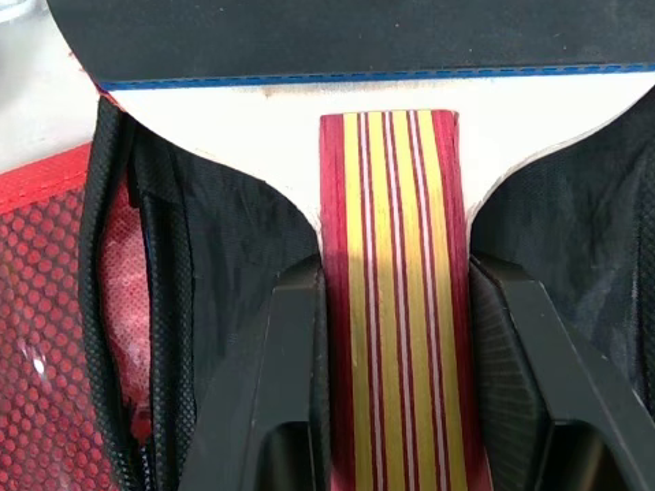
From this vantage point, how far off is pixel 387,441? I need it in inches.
Approx. 3.2 in
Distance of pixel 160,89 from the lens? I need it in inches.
Approx. 4.0 in
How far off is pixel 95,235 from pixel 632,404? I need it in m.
Approx. 0.115 m
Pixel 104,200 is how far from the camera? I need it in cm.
Approx. 12.8 cm
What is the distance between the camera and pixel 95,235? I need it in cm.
Approx. 13.0 cm
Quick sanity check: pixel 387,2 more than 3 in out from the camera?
Yes
